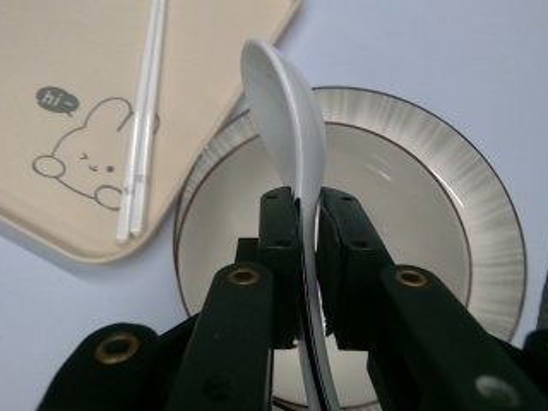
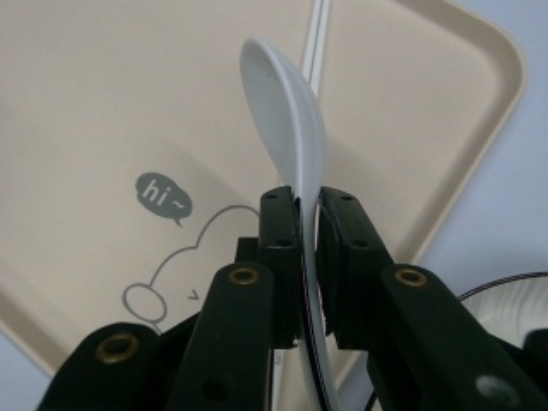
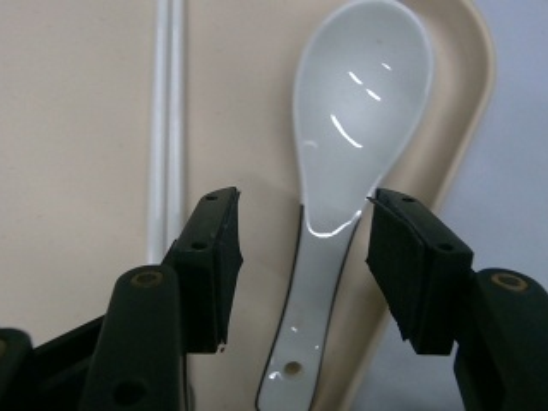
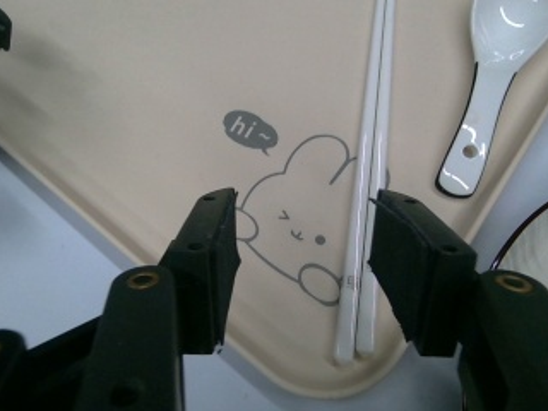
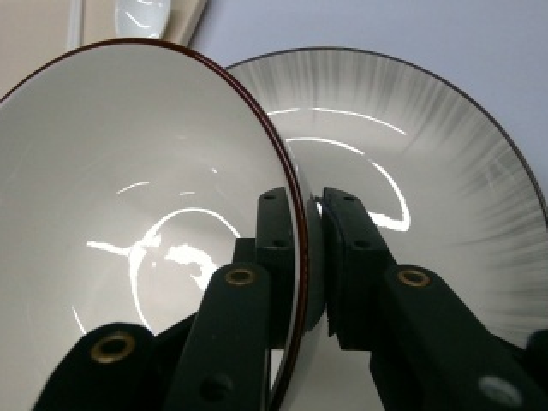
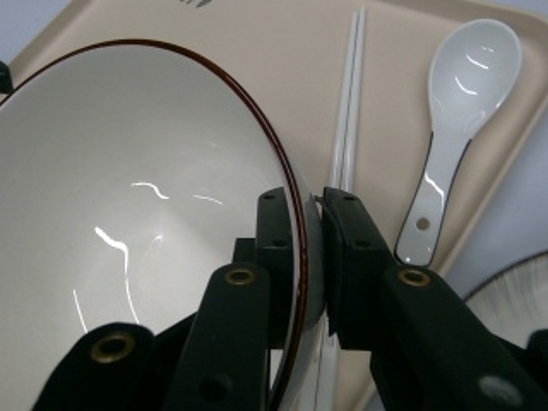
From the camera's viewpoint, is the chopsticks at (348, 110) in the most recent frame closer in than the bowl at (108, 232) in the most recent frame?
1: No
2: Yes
1

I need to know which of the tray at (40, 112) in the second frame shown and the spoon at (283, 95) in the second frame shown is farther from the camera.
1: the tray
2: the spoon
1

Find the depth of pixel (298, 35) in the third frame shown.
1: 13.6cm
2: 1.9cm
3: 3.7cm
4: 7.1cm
1

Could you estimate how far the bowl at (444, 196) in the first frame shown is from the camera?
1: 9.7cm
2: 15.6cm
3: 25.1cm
2

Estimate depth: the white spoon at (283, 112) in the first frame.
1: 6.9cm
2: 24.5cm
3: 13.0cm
3

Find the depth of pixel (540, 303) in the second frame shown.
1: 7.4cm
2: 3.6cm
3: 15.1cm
3

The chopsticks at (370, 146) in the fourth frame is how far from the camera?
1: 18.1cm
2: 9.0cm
1

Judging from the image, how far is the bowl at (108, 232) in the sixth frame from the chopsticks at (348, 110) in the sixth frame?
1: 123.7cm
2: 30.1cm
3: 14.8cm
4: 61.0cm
3

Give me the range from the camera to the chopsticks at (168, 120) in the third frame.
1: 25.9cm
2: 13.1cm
2

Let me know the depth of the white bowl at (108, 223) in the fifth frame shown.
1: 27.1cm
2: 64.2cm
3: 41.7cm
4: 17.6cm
4

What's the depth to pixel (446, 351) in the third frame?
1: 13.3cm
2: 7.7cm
2

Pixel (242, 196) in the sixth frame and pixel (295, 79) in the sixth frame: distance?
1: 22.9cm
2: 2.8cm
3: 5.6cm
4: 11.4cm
4

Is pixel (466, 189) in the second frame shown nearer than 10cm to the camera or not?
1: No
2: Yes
1

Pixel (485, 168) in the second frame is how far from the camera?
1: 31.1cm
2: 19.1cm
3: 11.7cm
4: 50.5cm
2

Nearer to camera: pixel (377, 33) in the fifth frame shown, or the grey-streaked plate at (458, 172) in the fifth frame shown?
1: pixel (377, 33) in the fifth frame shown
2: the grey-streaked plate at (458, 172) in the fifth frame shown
2

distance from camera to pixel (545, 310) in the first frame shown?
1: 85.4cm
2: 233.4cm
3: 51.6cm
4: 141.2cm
1

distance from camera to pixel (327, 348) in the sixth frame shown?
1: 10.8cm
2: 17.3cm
2

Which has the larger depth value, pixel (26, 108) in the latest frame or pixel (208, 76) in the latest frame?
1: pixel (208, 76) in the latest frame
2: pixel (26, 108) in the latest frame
2

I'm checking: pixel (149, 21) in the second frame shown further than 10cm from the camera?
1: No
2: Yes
2

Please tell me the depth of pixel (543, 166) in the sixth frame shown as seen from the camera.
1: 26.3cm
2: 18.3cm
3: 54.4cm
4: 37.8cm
2

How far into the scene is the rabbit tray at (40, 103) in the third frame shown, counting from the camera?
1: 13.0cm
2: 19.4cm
1

